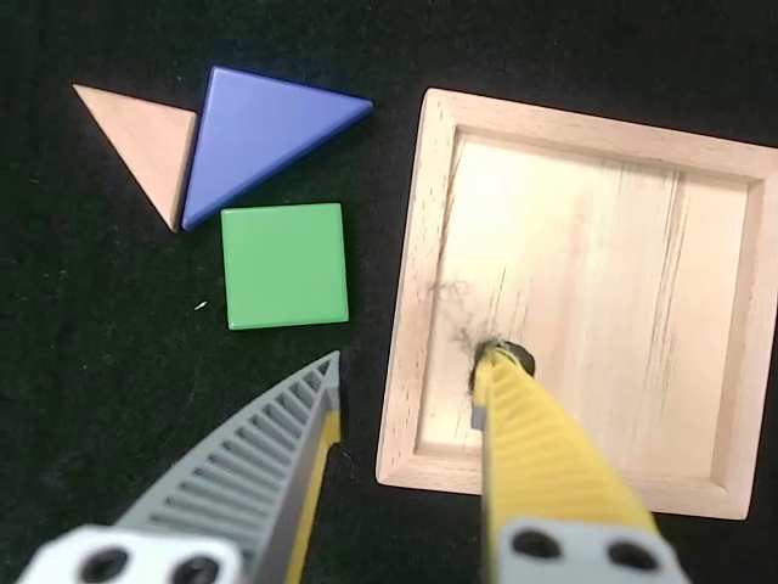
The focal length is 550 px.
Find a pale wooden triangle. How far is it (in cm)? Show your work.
Position in the image: (147, 135)
Endpoints: (123, 159), (192, 112)
Apparent size = √((192 - 123)² + (159 - 112)²) = 83 px
Physical size ≈ 2.4 cm
Depth = focal length · physical size / apparent size = 550 · 2.4 / 83 = 15.9 cm
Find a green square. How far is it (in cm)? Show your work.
Position in the image: (286, 267)
Endpoints: (223, 270), (344, 262)
Apparent size = √((344 - 223)² + (270 - 262)²) = 121 px
Physical size ≈ 3.5 cm
Depth = focal length · physical size / apparent size = 550 · 3.5 / 121 = 15.9 cm
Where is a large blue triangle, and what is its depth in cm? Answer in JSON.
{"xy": [249, 135], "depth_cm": 16.1}
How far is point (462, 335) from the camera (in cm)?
17.1
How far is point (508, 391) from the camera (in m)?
0.129
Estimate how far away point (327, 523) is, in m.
0.170
